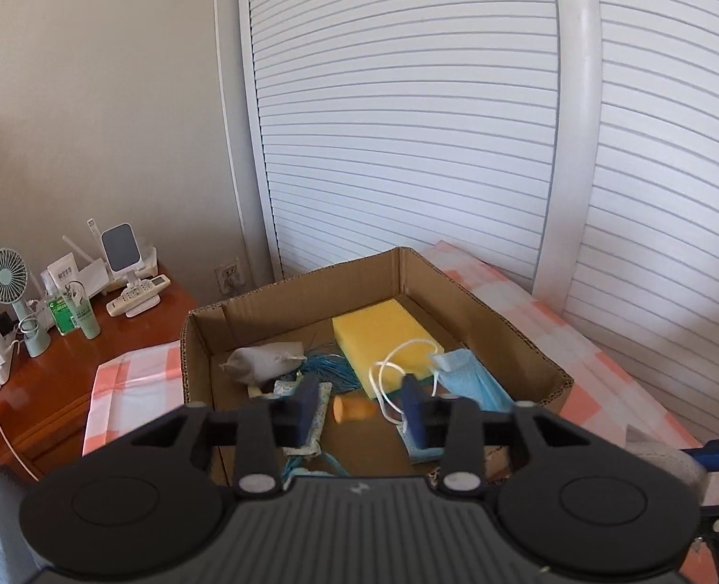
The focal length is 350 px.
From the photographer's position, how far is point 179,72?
25.09 inches

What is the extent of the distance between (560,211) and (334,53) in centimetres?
47.7

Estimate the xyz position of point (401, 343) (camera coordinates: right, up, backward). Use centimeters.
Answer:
(3.6, -4.4, -29.2)

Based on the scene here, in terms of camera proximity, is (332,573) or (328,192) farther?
(328,192)

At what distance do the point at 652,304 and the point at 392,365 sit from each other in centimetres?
33.4

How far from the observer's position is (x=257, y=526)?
0.047 meters

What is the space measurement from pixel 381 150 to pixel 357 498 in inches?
23.17

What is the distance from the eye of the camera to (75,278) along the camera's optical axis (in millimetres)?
436

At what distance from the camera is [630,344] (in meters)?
0.349

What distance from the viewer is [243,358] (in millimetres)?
287

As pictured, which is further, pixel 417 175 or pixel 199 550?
pixel 417 175

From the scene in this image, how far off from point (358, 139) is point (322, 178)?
145 mm

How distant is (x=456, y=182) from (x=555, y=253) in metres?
0.186

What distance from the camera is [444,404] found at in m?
0.097

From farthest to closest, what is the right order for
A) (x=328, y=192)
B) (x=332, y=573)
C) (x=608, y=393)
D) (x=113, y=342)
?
1. (x=328, y=192)
2. (x=113, y=342)
3. (x=608, y=393)
4. (x=332, y=573)

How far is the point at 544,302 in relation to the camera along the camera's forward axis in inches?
16.77

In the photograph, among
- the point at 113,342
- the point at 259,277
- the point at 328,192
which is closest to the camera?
the point at 113,342

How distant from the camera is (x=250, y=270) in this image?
1020 mm

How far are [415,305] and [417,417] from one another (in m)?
0.303

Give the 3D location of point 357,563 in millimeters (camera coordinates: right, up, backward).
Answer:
(0, -41, -41)

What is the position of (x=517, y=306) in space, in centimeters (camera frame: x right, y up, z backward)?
(19.6, -1.8, -40.2)

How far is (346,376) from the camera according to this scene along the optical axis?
30.8cm

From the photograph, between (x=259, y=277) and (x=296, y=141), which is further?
(x=259, y=277)
